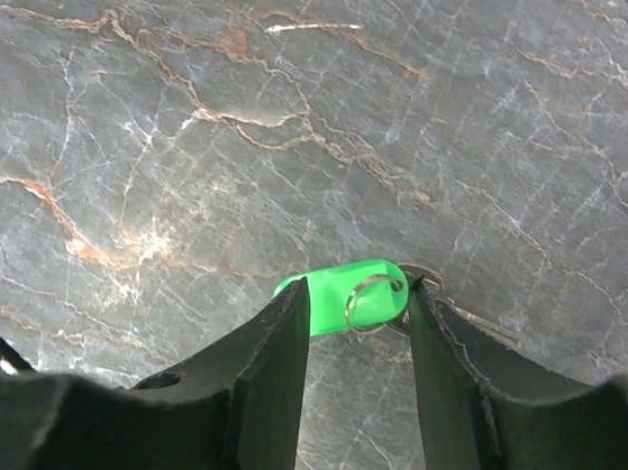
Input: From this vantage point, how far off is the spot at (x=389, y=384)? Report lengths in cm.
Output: The depth of the spot at (x=389, y=384) is 17.4 centimetres.
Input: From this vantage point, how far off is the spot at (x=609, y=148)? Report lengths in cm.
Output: The depth of the spot at (x=609, y=148) is 16.5 centimetres.
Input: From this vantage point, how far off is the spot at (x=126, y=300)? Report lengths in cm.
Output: The depth of the spot at (x=126, y=300) is 18.2 centimetres.
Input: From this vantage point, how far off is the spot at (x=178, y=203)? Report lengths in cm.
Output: The depth of the spot at (x=178, y=203) is 18.0 centimetres.
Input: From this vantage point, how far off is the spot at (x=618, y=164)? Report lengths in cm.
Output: The depth of the spot at (x=618, y=164) is 16.5 centimetres.
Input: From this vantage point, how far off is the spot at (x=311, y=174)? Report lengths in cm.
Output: The depth of the spot at (x=311, y=174) is 17.5 centimetres.
